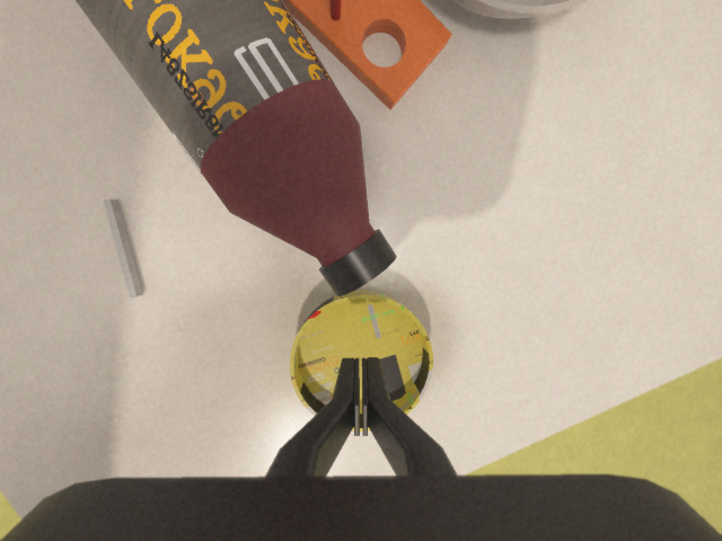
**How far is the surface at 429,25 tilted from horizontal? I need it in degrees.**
0

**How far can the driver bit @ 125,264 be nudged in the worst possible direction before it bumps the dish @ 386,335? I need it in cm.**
7.6

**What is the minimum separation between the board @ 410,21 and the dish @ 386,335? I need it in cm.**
8.7

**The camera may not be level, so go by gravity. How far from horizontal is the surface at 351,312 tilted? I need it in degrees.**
0

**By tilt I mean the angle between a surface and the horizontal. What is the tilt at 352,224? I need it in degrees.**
37

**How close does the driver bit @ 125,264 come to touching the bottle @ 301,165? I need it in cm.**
5.1

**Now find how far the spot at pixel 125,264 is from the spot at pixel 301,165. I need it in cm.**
10.9

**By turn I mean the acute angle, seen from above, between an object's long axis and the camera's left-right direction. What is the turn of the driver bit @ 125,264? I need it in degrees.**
81

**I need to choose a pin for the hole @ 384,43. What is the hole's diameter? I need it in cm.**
1.9

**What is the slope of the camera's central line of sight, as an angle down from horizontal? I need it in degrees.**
81

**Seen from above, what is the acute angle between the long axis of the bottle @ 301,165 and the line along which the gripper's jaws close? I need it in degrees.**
57

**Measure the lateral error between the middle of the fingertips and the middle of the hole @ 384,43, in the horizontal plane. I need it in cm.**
13.8

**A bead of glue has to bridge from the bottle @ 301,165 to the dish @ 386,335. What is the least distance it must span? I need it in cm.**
0.8

